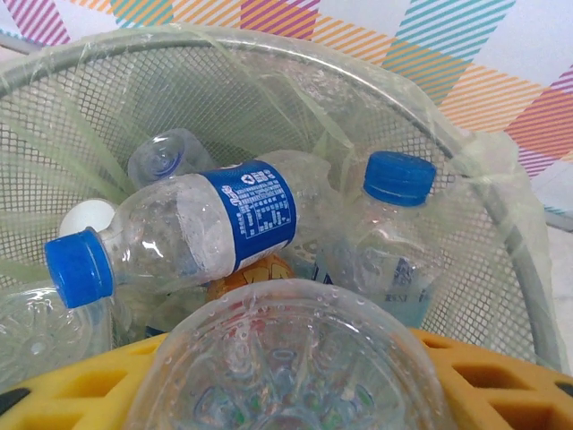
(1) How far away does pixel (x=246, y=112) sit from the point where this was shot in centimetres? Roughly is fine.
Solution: The depth is 20 centimetres.
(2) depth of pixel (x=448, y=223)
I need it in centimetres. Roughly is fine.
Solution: About 18 centimetres.
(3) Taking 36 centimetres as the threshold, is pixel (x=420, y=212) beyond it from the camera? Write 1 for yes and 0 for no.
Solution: 0
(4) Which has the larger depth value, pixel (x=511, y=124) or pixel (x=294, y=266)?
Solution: Pixel (x=511, y=124) is the farther one.
